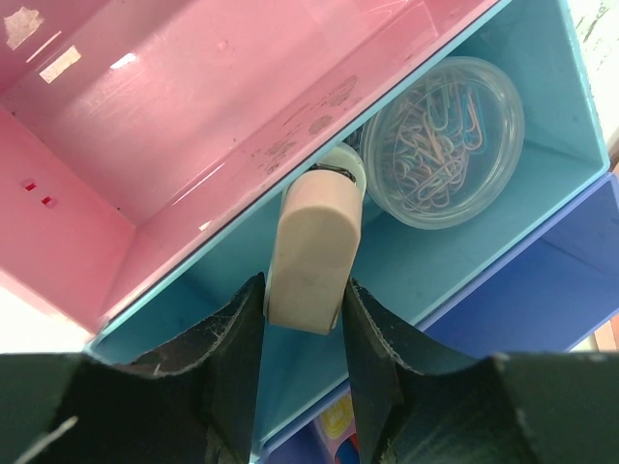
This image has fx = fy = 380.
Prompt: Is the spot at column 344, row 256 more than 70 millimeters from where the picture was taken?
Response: yes

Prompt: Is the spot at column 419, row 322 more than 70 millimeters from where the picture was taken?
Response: yes

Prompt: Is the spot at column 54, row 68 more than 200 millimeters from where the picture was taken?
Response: no

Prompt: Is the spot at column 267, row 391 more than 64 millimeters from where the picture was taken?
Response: yes

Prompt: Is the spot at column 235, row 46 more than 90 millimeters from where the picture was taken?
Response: yes

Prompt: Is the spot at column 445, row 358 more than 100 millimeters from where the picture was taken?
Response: no

